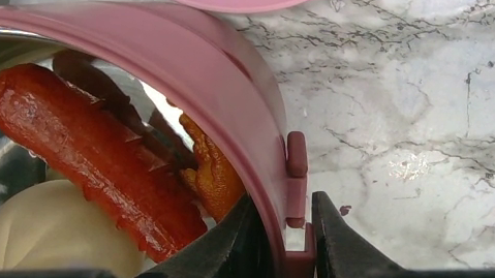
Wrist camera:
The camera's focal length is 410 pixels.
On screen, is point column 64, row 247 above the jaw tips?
no
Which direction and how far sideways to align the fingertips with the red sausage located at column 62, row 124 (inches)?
left by 2.9
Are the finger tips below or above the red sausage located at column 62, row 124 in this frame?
below
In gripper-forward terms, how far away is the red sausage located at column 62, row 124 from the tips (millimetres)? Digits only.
9
